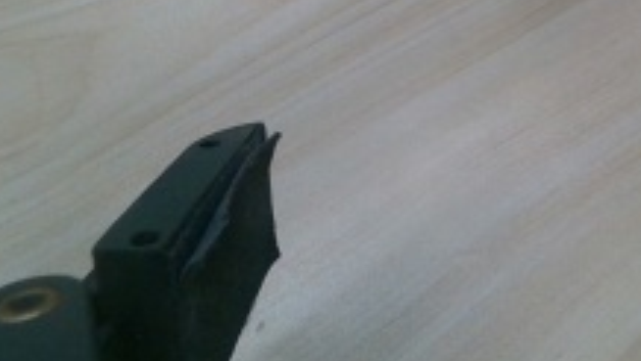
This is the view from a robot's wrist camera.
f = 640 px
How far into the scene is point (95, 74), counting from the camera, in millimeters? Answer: 176 mm
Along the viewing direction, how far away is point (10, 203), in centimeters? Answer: 15.8 cm
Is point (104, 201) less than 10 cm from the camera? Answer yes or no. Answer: no
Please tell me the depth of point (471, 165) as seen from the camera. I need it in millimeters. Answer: 165 mm
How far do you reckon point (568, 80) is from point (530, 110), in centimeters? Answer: 1.8 cm
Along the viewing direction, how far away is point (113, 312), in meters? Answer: 0.071 m
